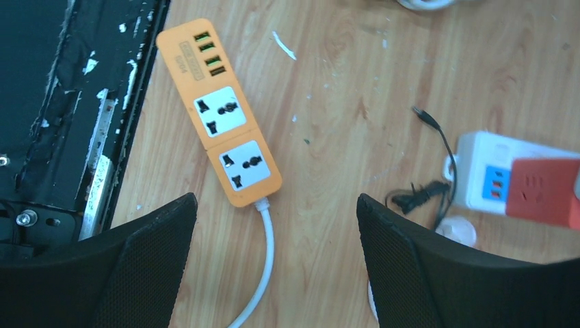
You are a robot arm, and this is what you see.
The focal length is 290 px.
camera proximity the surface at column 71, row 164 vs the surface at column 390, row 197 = The surface at column 71, row 164.
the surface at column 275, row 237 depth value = 11.1 in.
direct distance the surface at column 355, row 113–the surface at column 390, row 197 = 3.7 in.
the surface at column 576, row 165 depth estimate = 9.4 in.
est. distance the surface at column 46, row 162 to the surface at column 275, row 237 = 8.3 in.
